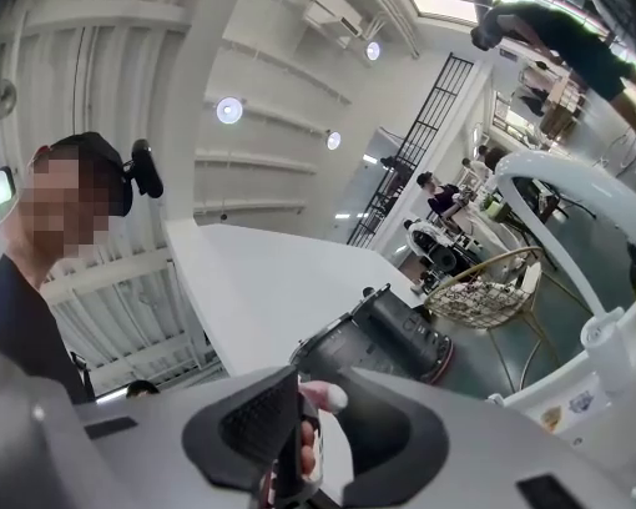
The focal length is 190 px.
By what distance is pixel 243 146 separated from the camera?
427.0 cm

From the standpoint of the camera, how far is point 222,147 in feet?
12.947

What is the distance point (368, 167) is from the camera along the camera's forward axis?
557.6 centimetres

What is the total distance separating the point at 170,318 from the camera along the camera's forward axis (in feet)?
6.852

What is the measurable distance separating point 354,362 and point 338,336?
8.27 inches

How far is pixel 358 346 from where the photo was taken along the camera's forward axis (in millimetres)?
1190

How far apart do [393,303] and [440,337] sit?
0.617 metres

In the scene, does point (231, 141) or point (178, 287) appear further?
point (231, 141)

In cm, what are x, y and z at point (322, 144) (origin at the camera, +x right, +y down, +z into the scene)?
(12.3, -341.0, 548.5)

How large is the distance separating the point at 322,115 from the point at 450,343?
5.908 metres

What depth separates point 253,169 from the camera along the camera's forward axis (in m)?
4.834

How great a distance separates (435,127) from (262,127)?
4.349 m

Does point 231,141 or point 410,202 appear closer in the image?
point 231,141

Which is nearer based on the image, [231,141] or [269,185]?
[231,141]

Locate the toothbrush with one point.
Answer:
(319, 393)

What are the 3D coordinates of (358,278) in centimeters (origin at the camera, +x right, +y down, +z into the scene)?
(66.1, 39.1, 301.0)

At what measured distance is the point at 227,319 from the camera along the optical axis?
87.6 centimetres

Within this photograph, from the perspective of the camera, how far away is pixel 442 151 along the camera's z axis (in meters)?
3.964
